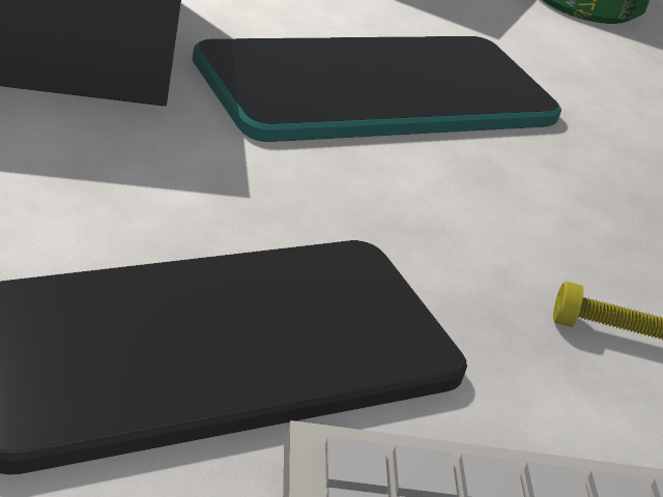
### Give me the depth of the phone at (370, 86). A rough figure will do. Reply in plain English.
Roughly 21 inches from the viewpoint.

### Work out how far the bolt at (609, 315) is from the camera's viewpoint. A rough figure will do. Reply in plain English.
Somewhere near 16 inches.

### Along the viewing direction, how far away is the spot at (385, 395)? A rough figure will do. Reply in plain English.
Its depth is about 14 inches.

